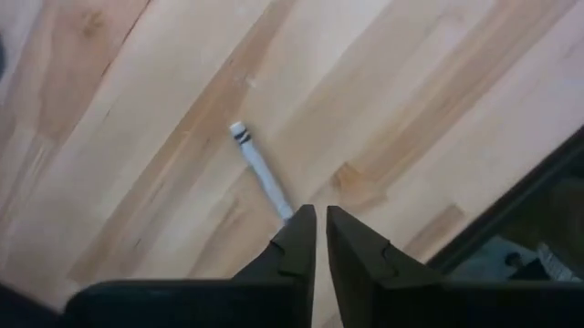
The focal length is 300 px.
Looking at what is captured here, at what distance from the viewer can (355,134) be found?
0.175 meters

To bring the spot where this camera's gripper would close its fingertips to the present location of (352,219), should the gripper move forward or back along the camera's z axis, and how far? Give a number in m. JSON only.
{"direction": "back", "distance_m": 0.017}

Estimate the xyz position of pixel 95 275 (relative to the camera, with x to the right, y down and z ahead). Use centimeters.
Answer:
(-13.7, 7.5, 20.1)

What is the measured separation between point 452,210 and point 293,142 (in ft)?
0.379

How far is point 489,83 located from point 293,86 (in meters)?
0.113

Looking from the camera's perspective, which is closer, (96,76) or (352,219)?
(352,219)

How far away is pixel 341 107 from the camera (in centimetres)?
16.9

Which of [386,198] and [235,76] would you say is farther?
[386,198]

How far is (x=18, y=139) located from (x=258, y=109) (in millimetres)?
139

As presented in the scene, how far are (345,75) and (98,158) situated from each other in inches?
5.99

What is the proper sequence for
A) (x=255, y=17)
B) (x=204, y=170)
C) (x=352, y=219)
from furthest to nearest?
(x=204, y=170)
(x=255, y=17)
(x=352, y=219)

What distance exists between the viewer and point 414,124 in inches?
6.87

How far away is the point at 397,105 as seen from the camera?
170 millimetres

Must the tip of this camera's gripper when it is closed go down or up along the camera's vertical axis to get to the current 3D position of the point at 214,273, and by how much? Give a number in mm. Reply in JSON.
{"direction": "down", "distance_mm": 55}

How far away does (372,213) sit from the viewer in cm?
19.3

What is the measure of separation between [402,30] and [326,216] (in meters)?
0.116

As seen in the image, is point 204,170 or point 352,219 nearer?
point 352,219

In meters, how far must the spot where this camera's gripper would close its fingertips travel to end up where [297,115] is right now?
0.078

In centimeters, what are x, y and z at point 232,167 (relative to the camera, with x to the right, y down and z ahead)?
(-3.8, 0.0, 17.9)

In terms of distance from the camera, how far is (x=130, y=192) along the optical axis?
18.2 cm

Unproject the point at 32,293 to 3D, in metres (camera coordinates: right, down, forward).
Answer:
(-0.183, 0.089, 0.204)

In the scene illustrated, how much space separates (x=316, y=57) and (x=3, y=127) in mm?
180

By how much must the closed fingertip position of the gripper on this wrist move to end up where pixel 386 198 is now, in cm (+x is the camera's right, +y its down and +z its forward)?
(4.9, 0.1, 8.0)

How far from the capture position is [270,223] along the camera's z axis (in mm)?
193

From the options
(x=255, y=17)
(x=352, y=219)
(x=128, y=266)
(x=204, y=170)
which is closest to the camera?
(x=352, y=219)

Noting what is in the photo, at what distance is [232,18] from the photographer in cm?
15.2

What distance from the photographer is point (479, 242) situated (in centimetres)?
20.3
